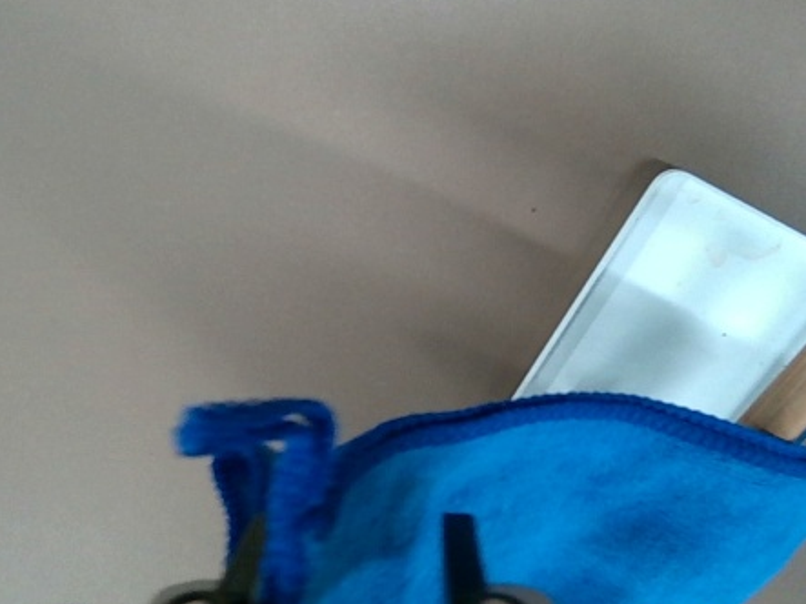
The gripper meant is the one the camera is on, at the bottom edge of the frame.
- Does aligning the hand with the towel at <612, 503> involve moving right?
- Yes
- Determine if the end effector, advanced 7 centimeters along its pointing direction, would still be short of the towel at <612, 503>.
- No
